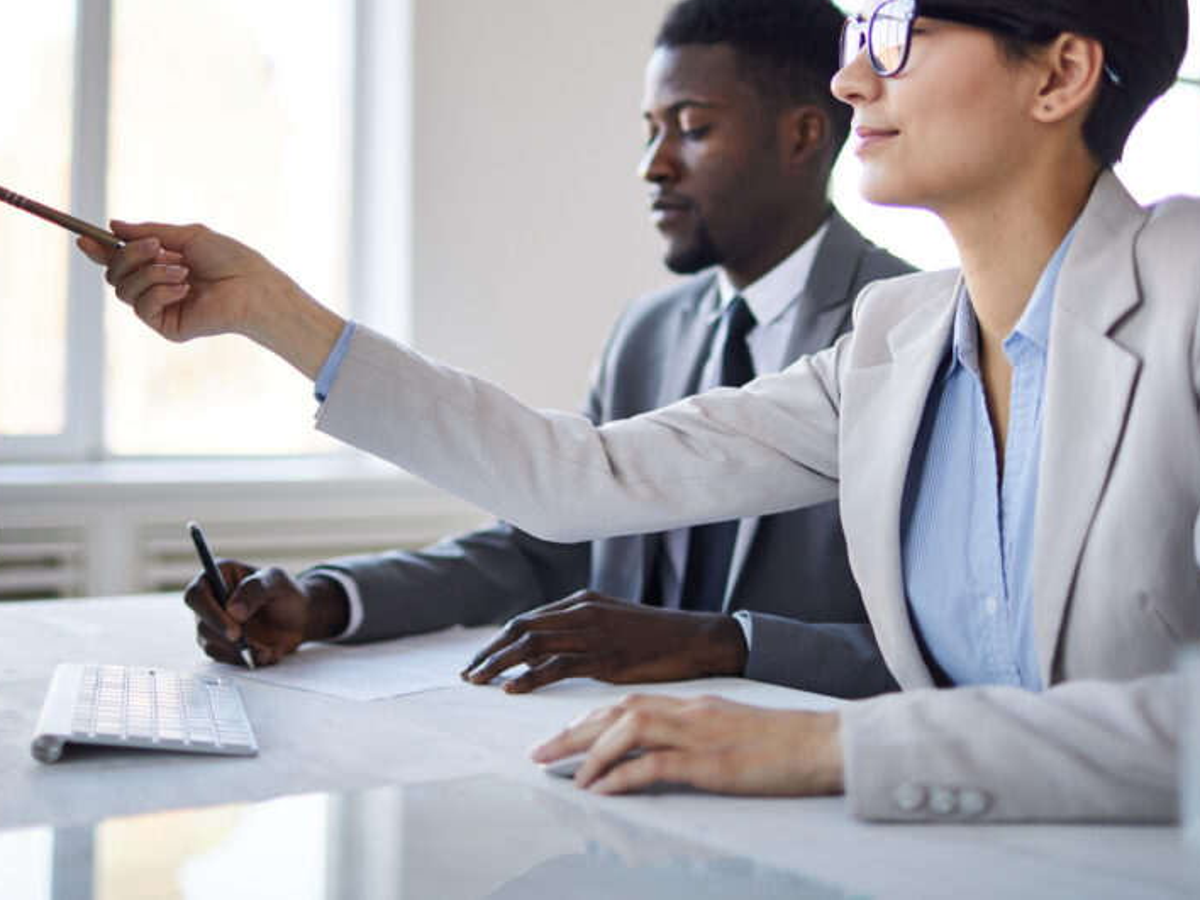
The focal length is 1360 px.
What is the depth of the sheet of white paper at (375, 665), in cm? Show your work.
Edges: (222, 671), (491, 638)
Physical span ≈ 27.5 cm
Span in the image = sqrt((491 - 222)^2 + (671 - 638)^2) = 271 px
Distance from the camera = focal length * physical span / span in the image = 1360 * 27.5 / 271 = 138.0 cm
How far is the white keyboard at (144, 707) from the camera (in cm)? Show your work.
Edges: (31, 738), (254, 732)
Physical span ≈ 17.8 cm
Span in the image = sqrt((254 - 31)^2 + (738 - 732)^2) = 223 px
Distance from the camera = focal length * physical span / span in the image = 1360 * 17.8 / 223 = 108.6 cm
